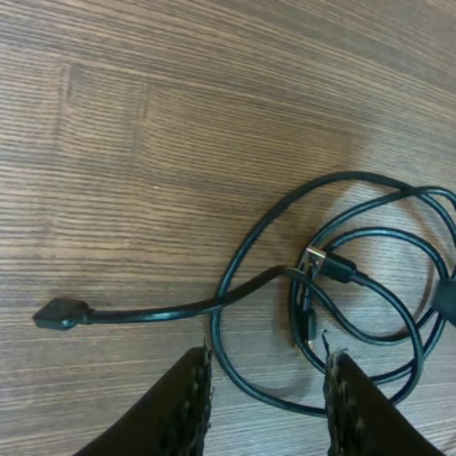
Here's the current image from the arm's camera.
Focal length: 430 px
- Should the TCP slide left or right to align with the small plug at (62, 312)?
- Left, I think.
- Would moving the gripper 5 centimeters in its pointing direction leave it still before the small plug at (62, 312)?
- Yes.
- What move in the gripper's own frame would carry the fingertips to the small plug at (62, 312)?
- The gripper should go 9.8 centimeters to the left, 5.2 centimeters down and 8.6 centimeters forward.
